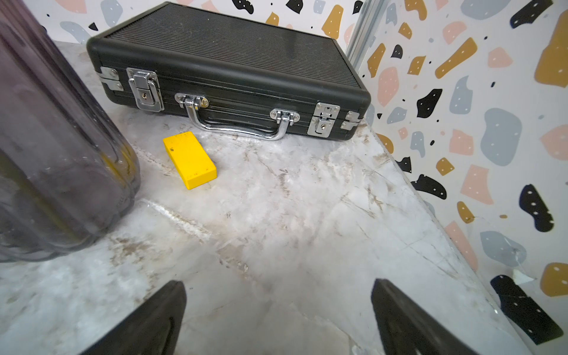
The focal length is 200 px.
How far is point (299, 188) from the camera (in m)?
0.22
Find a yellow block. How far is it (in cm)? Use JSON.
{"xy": [196, 168], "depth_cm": 18.8}
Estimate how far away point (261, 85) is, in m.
0.21
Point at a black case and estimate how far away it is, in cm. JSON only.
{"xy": [257, 67], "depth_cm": 21.7}
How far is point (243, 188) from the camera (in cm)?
20.1
